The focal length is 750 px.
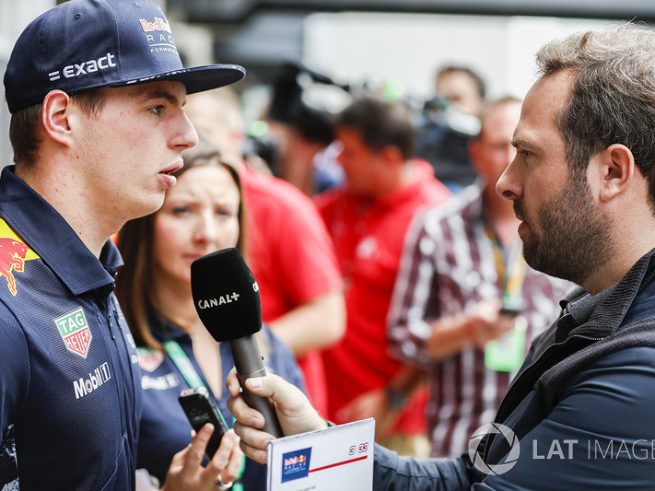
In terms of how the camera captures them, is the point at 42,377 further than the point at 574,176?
No

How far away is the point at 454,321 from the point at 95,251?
221 cm

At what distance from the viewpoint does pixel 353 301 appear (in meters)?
4.36

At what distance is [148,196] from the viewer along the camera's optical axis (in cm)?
166

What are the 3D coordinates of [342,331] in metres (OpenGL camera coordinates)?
(0.07, -0.41, -3.58)

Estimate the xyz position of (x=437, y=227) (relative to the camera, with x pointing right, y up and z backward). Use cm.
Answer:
(56, 9, -379)

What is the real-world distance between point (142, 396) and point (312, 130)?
371 centimetres

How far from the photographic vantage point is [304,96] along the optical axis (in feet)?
17.7

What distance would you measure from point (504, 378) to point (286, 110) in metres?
2.77

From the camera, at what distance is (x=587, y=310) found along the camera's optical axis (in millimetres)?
1731

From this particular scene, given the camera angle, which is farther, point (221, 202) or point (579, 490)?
point (221, 202)

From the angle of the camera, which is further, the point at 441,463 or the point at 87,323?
the point at 441,463

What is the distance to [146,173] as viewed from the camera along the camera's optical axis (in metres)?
1.65

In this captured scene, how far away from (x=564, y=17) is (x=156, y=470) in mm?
7626

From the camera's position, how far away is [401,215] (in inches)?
176

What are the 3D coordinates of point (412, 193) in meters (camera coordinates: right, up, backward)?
(0.52, 0.32, -4.57)

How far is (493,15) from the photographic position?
27.7 ft

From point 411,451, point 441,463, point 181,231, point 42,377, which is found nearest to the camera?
point 42,377

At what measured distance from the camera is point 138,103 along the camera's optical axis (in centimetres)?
163

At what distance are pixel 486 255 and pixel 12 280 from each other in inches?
104

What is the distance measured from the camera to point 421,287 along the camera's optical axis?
377cm

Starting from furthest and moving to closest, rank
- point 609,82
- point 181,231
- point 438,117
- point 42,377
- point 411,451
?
1. point 438,117
2. point 411,451
3. point 181,231
4. point 609,82
5. point 42,377

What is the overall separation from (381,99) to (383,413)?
6.23 feet
